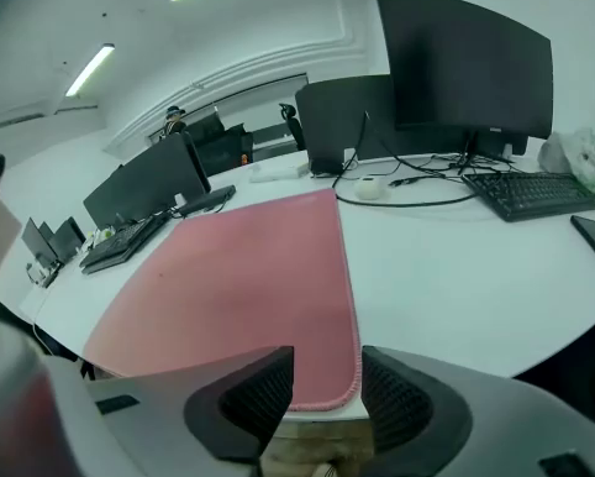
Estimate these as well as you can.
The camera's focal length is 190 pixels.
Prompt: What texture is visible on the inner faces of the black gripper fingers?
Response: The inner faces of the gripper fingers have a ridged, grid-like texture.

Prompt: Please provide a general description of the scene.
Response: The photo shows an office-like room with white walls, where black monitors, keyboards and cables are arranged on a long white table. A reddish-pink mat lies in the middle of the table, and a gripper with two black fingers is visible at the bottom of the view.

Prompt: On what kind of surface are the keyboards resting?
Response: The keyboards are resting on a smooth white desk.

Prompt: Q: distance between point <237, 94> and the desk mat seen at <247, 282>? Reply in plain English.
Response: Roughly 397.6 cm.

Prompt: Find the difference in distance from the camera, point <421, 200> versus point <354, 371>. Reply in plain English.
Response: Depth difference is 17.2 cm.

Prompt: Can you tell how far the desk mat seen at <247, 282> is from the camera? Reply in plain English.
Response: Estimated at 23.7 cm.

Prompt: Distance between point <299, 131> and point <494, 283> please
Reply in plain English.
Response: 226.7 cm or so.

